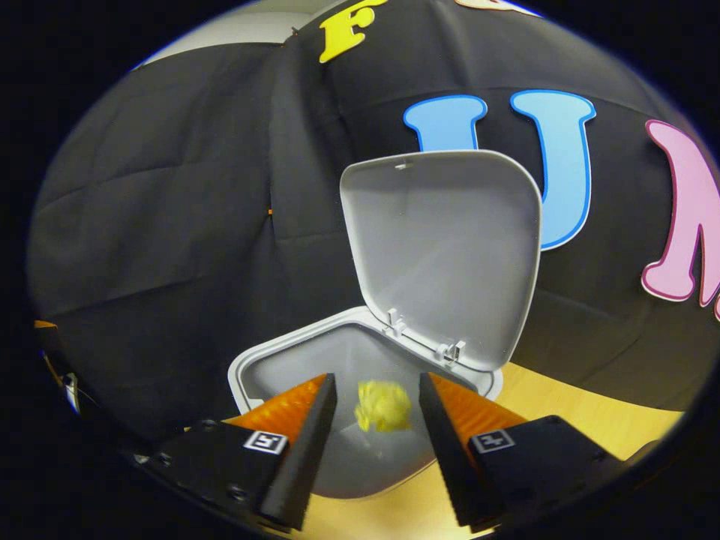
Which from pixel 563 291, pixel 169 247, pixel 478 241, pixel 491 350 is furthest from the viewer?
pixel 169 247

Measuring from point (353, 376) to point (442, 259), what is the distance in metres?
0.267

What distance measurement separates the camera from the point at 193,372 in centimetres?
73.5

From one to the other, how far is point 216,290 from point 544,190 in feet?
2.760

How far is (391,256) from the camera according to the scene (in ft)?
0.795

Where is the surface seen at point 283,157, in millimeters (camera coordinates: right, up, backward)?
(-223, 366, -593)

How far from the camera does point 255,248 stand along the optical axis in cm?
63.9

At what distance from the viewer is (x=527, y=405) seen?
1.263ft

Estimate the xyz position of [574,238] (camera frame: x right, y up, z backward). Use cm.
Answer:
(32.7, 6.0, -25.6)

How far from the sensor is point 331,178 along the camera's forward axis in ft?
2.015

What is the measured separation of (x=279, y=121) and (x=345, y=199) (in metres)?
0.526

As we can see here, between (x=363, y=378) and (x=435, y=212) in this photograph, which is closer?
(x=435, y=212)

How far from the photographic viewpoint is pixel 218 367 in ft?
2.702

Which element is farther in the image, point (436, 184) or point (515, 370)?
point (515, 370)

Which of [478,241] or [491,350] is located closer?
[478,241]

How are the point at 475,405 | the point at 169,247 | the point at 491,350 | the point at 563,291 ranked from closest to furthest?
the point at 475,405 < the point at 491,350 < the point at 563,291 < the point at 169,247

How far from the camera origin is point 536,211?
106 mm

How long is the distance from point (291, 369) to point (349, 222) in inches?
8.65

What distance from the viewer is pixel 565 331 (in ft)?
1.074

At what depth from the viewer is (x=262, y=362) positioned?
0.246 m

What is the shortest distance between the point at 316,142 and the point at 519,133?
0.527 meters

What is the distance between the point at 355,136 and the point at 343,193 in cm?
35.3

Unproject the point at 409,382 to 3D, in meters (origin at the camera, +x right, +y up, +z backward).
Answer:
(0.065, -0.172, -0.285)
